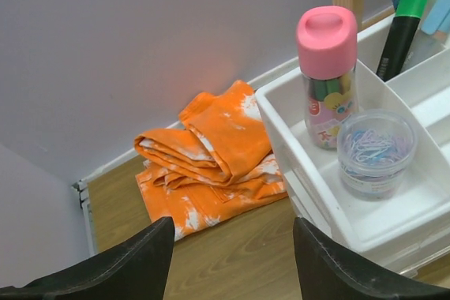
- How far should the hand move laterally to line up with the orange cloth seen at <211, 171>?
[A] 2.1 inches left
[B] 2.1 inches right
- A
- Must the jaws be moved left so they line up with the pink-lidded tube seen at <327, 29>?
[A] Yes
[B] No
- B
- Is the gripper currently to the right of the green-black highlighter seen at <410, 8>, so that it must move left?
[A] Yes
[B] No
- B
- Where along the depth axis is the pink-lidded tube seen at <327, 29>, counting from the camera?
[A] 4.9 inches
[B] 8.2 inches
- B
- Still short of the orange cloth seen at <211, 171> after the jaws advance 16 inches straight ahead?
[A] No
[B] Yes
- A
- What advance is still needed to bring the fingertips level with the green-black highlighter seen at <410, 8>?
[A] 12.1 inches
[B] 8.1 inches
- B
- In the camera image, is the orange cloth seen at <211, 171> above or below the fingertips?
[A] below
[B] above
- B
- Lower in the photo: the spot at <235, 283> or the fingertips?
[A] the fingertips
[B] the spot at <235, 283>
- B
